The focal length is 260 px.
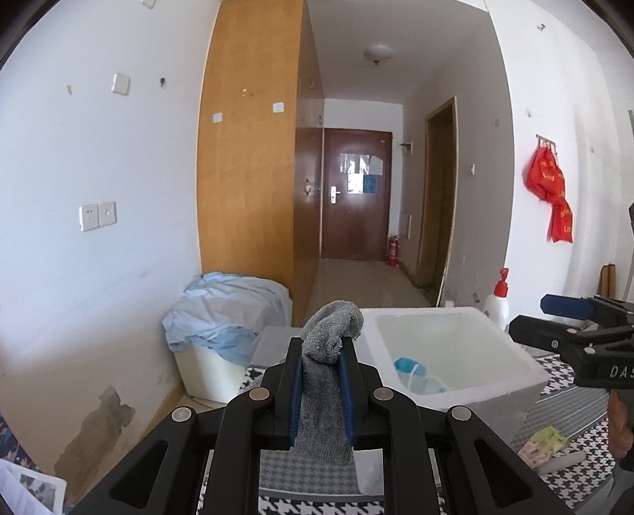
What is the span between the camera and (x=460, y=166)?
181.1cm

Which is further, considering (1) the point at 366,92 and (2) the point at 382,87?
(1) the point at 366,92

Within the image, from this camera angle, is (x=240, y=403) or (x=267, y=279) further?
(x=267, y=279)

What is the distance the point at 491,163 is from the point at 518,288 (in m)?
0.838

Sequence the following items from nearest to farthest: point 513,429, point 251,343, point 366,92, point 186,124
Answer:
point 513,429
point 251,343
point 186,124
point 366,92

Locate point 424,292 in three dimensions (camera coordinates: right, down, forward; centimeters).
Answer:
(123.7, 39.1, 274.1)

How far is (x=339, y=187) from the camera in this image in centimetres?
373.7

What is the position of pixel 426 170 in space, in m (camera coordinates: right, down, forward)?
(1.204, -0.991, 2.555)

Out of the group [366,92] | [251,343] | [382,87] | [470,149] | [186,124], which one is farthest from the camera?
[366,92]

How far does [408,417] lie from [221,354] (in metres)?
1.120

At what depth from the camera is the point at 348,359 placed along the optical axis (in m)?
0.097

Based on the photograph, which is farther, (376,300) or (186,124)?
(376,300)

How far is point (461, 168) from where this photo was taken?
178.3 centimetres

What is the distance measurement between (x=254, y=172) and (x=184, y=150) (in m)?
0.423

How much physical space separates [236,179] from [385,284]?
86.80 inches

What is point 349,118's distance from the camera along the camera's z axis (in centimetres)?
346.8

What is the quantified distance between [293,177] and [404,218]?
2598mm

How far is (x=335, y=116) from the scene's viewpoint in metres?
3.470

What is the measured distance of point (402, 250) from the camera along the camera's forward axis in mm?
3552

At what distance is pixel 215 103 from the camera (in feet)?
4.016

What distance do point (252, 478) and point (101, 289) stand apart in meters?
0.992

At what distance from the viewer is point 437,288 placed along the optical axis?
7.750 feet

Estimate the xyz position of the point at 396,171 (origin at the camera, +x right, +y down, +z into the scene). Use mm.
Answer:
(1194, -1317, 3616)
